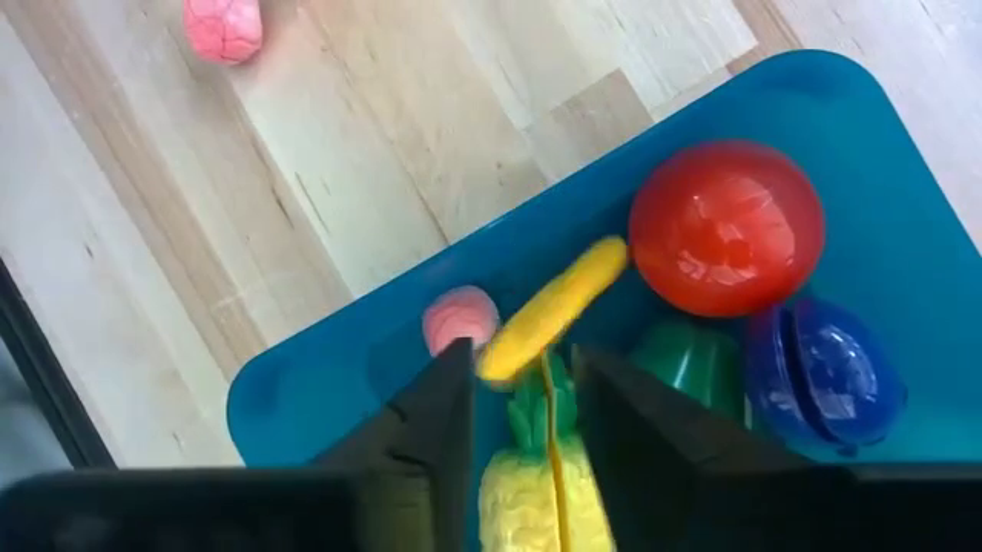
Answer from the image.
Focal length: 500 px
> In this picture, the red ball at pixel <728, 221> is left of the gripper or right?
Right.
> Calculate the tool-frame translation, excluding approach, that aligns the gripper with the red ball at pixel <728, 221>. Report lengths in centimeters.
Right: 5.5 cm, up: 2.1 cm.
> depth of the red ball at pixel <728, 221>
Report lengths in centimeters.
13.6 cm.
